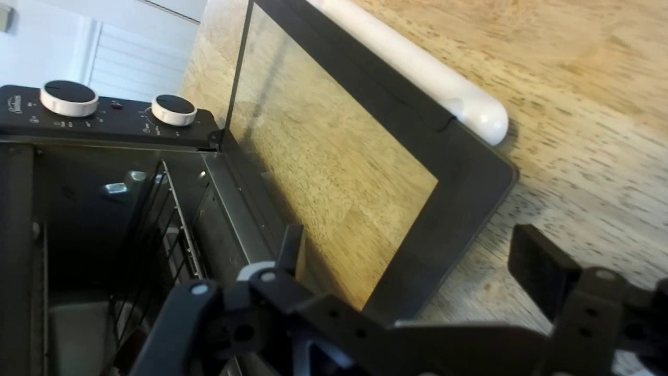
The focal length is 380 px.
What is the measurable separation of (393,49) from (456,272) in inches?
5.34

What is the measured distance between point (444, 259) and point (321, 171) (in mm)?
166

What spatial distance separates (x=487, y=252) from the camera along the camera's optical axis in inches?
8.22

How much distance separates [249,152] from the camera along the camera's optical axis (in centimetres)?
40.9

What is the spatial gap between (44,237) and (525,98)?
404mm

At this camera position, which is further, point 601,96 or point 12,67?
point 12,67

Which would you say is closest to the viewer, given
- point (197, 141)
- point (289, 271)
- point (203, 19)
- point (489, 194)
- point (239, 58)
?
point (289, 271)

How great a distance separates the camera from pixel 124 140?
1.154 feet

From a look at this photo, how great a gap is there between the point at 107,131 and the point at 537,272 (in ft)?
1.164

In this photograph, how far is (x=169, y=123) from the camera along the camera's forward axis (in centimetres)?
38.4

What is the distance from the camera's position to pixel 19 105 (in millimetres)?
323

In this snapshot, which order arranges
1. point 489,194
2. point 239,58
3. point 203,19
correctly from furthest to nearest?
point 203,19, point 239,58, point 489,194

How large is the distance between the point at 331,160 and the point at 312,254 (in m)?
0.079

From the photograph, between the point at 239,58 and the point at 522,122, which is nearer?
the point at 522,122

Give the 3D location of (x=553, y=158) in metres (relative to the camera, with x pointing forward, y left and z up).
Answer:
(0.188, -0.107, 0.016)

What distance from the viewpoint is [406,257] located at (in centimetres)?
18.7

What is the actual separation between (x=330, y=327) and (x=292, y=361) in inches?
0.86

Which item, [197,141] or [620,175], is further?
[197,141]

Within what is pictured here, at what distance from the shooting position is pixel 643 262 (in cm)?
15.9

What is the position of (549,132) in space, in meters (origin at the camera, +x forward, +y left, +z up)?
(0.191, -0.106, 0.029)

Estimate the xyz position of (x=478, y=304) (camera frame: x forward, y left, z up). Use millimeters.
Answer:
(210, -78, -62)

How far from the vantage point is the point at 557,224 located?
18.5cm

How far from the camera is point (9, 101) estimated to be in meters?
0.324
